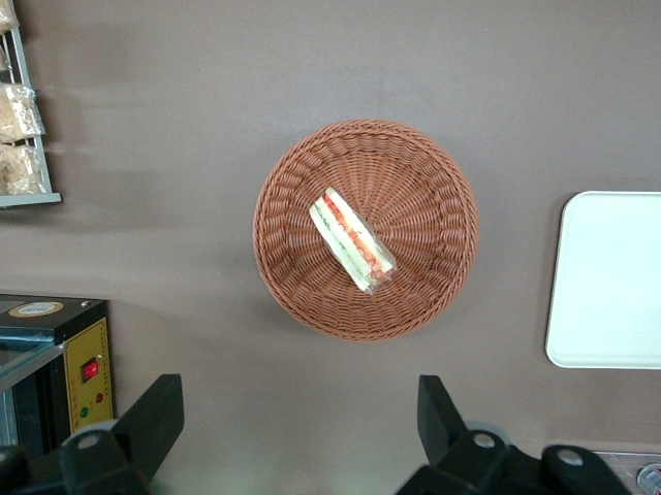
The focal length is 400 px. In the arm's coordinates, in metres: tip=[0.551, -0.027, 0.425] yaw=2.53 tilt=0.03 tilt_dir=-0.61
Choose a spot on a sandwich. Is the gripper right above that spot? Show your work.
Sandwich: at (351, 240)
Where the gripper would land: (330, 250)
Gap right in the picture ≈ 0.026 m
Gap up in the picture ≈ 0.012 m
Picture right, in the arm's axes = (cos(yaw), sin(yaw)) = (cos(2.53), sin(2.53)) = (-0.819, 0.574)
Picture up, in the arm's axes = (-sin(yaw), cos(yaw)) = (-0.574, -0.819)
Move = gap right × picture right + gap up × picture up = 0.026 × (-0.819, 0.574) + 0.012 × (-0.574, -0.819) = (-0.028, 0.005) m
New position = tip + move = (0.551, -0.027) + (-0.028, 0.005) = (0.523, -0.022) m
Distance to move = √((-0.028)² + 0.005²) = 0.028 m
Lined up (within 0.02 m)? 0.028 ≥ 0.02, so no
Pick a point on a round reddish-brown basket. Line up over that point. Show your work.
Round reddish-brown basket: at (423, 186)
Where the gripper would land: (330, 250)
Gap right in the picture ≈ 0.127 m
Gap up in the picture ≈ 0.077 m
Picture right, in the arm's axes = (cos(yaw), sin(yaw)) = (cos(2.53), sin(2.53)) = (-0.819, 0.574)
Picture up, in the arm's axes = (-sin(yaw), cos(yaw)) = (-0.574, -0.819)
Move = gap right × picture right + gap up × picture up = 0.127 × (-0.819, 0.574) + 0.077 × (-0.574, -0.819) = (-0.148, 0.010) m
New position = tip + move = (0.551, -0.027) + (-0.148, 0.010) = (0.403, -0.017) m
Distance to move = √((-0.148)² + 0.010²) = 0.148 m
Lined up to begin with (within 0.02 m)? 0.148 ≥ 0.02, so no
